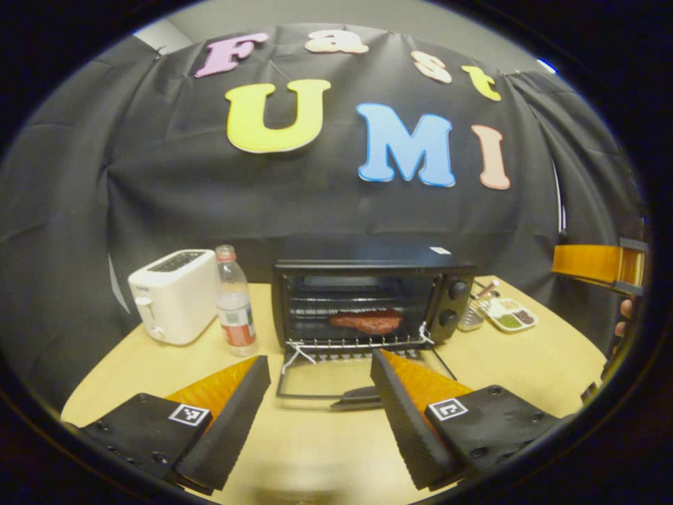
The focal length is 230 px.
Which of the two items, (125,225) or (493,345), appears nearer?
(493,345)

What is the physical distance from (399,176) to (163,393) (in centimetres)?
86.4

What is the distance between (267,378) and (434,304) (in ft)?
1.121

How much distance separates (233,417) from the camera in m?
0.063

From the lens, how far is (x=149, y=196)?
552 millimetres

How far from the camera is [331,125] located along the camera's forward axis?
60.4 cm

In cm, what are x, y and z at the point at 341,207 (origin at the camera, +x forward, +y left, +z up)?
(67.4, -1.8, 15.4)

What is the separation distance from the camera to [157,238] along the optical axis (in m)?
0.604

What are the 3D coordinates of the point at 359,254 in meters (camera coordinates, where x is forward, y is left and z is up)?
(0.401, -0.042, -0.003)

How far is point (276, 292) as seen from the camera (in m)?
0.350

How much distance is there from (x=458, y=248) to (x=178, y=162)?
1.047 m

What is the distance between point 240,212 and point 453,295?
0.618 metres

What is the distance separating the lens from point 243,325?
35.4cm

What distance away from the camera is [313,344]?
0.381m

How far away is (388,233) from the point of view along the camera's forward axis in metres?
0.709

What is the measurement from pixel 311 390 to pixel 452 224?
72.6cm

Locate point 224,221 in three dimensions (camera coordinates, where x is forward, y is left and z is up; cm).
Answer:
(63.5, 34.7, 11.4)

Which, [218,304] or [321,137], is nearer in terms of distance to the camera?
[218,304]

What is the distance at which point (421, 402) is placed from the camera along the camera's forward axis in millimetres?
74

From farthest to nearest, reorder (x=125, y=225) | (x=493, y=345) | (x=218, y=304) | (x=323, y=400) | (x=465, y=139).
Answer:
(x=465, y=139) > (x=125, y=225) > (x=493, y=345) > (x=218, y=304) > (x=323, y=400)

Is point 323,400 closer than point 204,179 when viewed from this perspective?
Yes

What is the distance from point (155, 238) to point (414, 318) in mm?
844

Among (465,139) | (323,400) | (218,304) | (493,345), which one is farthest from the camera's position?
(465,139)
